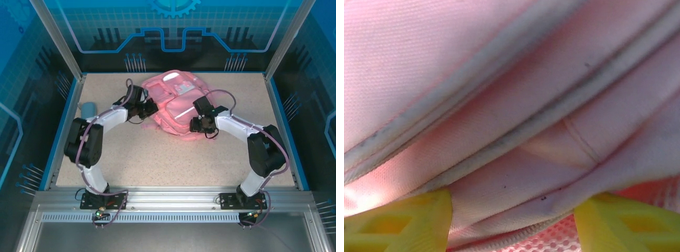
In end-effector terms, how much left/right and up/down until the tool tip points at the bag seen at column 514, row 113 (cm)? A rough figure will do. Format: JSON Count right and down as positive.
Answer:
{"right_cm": 0, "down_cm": -3}
